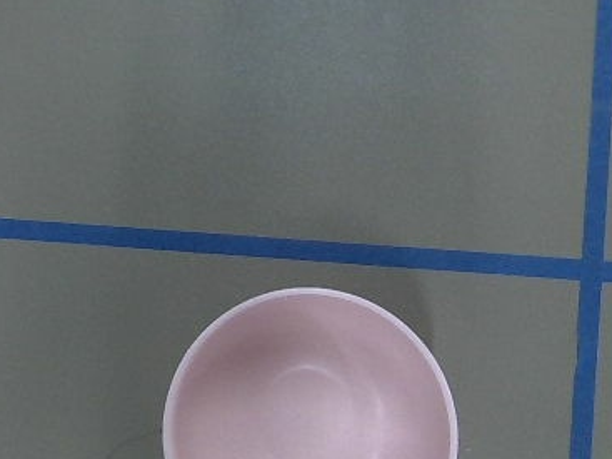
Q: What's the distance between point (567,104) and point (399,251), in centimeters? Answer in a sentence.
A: distance from point (567,104) to point (399,251) is roughly 10.7 centimeters
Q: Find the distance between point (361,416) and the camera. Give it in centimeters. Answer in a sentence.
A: Point (361,416) lies at roughly 37.0 centimeters from the camera.
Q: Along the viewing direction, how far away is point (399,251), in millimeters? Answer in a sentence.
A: In this image, the depth of point (399,251) is roughly 382 millimeters.
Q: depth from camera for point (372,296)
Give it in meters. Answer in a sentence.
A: Point (372,296) sits 0.381 meters from the camera.
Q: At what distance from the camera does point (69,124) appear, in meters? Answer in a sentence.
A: Point (69,124) lies at roughly 0.385 meters from the camera.
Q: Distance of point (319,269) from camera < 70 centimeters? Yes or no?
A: yes
